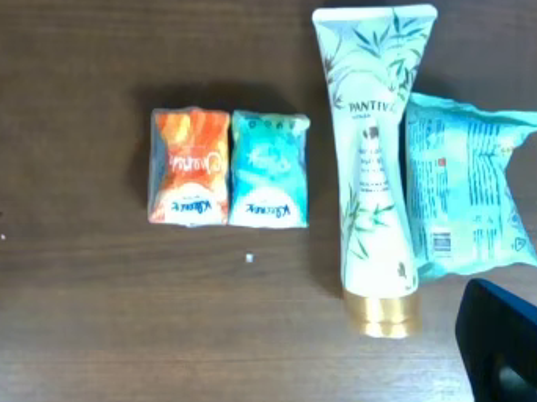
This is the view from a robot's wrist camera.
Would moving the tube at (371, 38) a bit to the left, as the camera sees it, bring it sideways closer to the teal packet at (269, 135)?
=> yes
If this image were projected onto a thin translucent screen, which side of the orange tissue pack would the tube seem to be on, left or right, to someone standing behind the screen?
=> left
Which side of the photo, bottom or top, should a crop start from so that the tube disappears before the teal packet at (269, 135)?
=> top
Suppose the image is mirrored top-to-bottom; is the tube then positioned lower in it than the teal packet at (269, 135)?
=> yes
